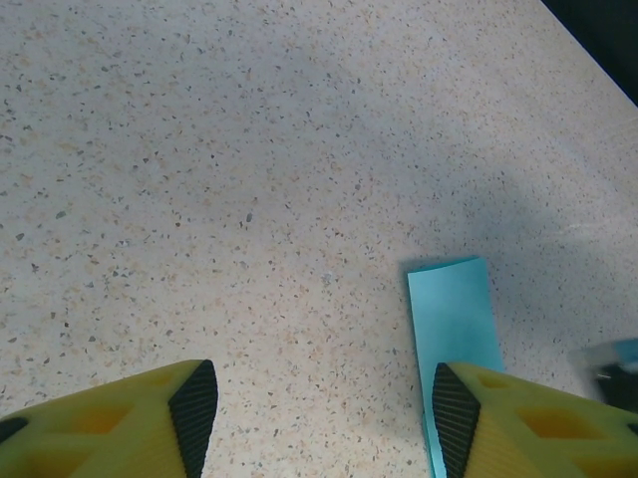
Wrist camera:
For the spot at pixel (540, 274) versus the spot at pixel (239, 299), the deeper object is the spot at pixel (540, 274).
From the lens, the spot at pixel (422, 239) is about 30.0 centimeters away.
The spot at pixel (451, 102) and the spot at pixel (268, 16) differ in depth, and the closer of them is the spot at pixel (268, 16).
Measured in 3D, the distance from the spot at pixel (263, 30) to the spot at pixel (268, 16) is 1.2 centimeters.
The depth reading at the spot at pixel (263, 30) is 25.8 centimeters.
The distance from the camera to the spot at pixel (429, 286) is 29.0 centimeters.
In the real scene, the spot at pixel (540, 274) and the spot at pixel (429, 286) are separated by 15.4 centimeters, point to point.
